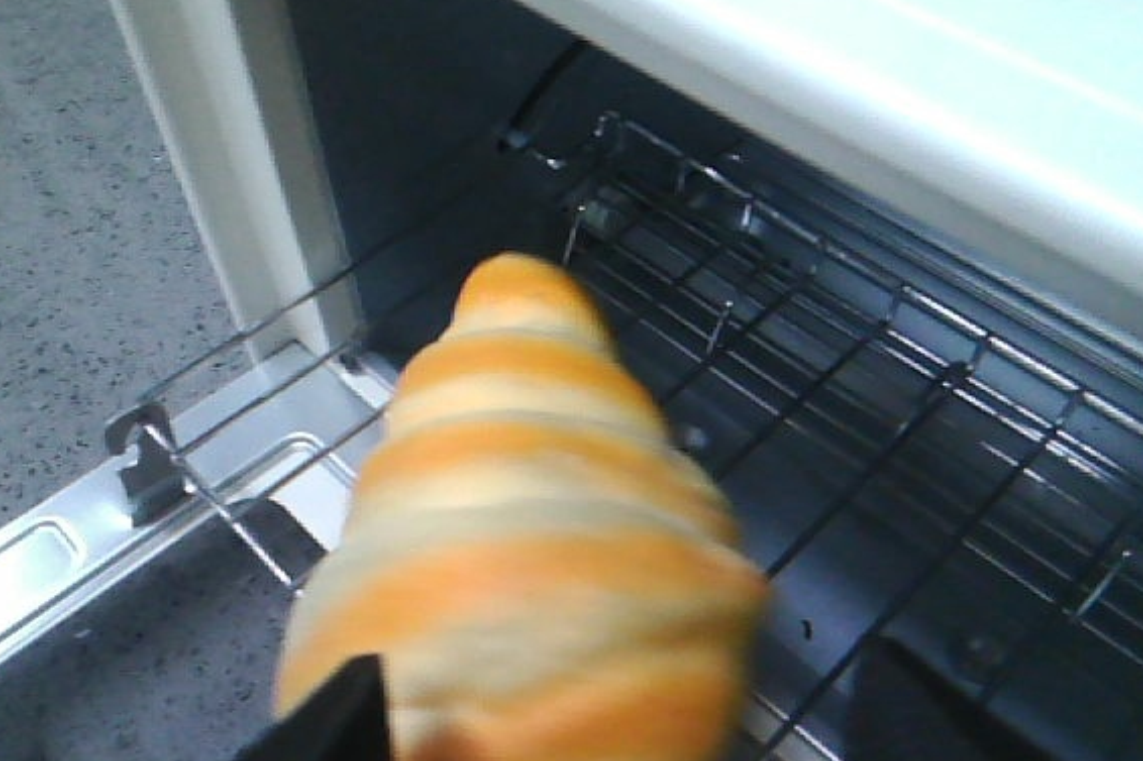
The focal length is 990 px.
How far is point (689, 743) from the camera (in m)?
0.145
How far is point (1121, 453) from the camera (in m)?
0.294
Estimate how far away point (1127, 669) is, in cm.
25.9
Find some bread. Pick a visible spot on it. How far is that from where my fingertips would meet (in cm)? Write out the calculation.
Where the fingertips would meet: at (633, 717), depth ≈ 11.7 cm
Bread: at (550, 590), depth ≈ 14.9 cm
Forward = object depth − fingertip depth = 14.9 − 11.7 = 3.2 cm
Right of the fingertips ≈ -1.2 cm
Down from the fingertips ≈ -1.1 cm
Total distance = √(forward² + right² + down²) = √(3.2² + (-1.2)² + (-1.1)²) = 3.6 cm
